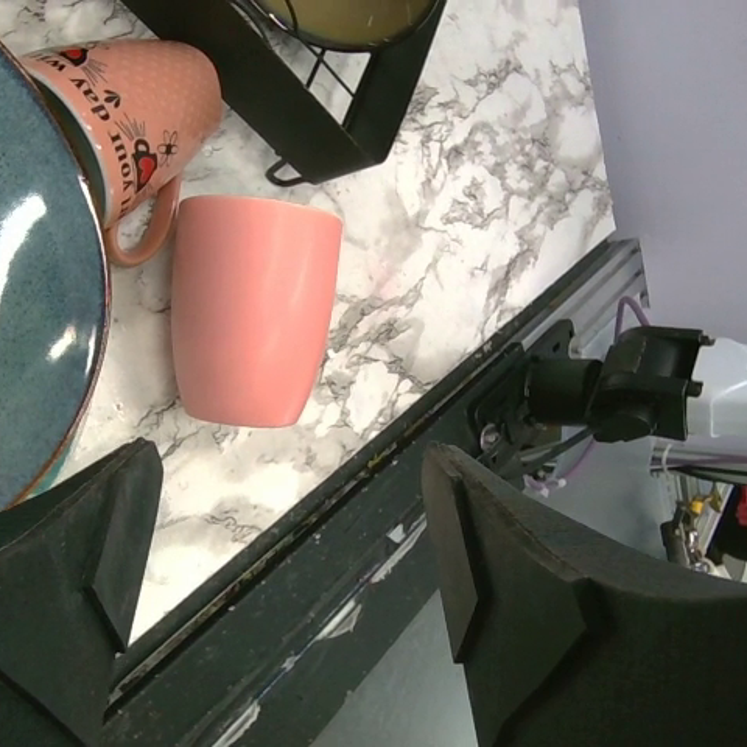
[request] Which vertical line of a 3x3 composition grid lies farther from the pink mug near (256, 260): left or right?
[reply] Right
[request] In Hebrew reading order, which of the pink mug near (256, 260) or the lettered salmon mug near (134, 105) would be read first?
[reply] The pink mug
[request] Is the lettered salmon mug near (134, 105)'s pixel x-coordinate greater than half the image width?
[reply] No
